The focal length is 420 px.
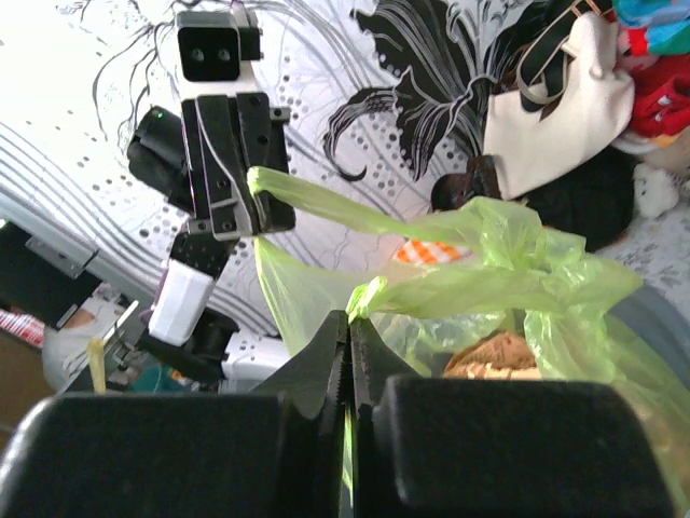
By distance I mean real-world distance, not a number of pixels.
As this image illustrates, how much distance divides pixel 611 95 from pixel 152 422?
0.692 m

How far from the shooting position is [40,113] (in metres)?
0.672

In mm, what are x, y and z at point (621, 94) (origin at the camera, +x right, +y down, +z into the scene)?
(374, -232, 562)

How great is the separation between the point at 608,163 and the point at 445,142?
1.032 feet

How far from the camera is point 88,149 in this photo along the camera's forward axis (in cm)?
70.9

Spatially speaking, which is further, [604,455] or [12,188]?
[12,188]

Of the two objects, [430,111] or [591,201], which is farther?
[430,111]

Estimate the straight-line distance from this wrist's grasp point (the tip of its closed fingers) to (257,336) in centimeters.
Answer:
48.6

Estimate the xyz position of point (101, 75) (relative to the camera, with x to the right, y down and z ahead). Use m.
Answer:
(-0.395, -0.306, 0.667)

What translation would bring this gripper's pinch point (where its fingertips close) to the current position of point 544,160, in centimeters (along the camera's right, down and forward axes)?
(32.7, -19.1, 53.8)

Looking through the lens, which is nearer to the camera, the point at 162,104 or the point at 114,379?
the point at 162,104

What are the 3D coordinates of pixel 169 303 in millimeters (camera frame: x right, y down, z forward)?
(-226, 49, 534)

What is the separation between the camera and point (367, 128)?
2.636 ft

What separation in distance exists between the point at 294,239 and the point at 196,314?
1.160 ft

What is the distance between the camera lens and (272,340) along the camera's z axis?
1.980 ft

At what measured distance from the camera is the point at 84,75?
66.2 cm

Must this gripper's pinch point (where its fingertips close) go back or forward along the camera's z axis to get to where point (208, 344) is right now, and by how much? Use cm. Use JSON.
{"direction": "forward", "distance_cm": 43.1}

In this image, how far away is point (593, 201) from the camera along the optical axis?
625 millimetres

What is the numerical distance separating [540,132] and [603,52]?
14.6cm

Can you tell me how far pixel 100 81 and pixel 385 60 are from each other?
483mm

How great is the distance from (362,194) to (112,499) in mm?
847

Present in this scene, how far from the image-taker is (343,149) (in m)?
0.810

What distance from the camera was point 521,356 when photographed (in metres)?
0.378

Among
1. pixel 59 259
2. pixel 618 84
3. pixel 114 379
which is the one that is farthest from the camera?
pixel 114 379

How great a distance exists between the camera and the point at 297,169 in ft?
2.648

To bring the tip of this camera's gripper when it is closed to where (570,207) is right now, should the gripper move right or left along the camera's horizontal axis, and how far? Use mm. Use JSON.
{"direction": "right", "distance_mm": 346}

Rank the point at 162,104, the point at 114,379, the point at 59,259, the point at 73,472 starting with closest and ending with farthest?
1. the point at 73,472
2. the point at 162,104
3. the point at 59,259
4. the point at 114,379
